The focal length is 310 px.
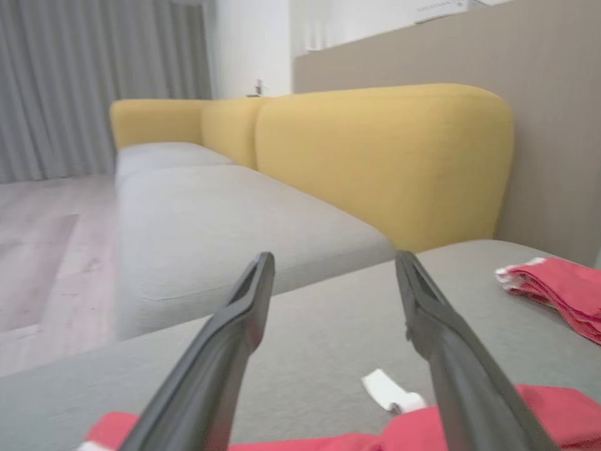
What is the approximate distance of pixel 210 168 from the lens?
4.574ft

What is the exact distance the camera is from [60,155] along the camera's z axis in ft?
9.917

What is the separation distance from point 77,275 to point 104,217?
2.541ft

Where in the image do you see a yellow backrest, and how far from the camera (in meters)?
[385,156], 0.758 meters

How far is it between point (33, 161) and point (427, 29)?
342.8 cm

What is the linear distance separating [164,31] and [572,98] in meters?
3.516

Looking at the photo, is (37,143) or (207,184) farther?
(37,143)

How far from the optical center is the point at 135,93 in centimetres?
315.5

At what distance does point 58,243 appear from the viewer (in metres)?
1.569

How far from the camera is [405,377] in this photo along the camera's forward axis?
0.849ft

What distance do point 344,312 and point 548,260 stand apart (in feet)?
1.023

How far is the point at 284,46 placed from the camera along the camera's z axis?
5.872 ft

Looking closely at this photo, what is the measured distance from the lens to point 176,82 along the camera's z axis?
329.1 centimetres

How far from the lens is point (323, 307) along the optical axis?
14.85 inches

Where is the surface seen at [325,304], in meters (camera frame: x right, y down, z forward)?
(0.033, 0.101, 0.386)

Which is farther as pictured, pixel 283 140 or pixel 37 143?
pixel 37 143

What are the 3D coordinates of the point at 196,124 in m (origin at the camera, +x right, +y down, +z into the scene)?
(-0.827, -0.816, 2.599)
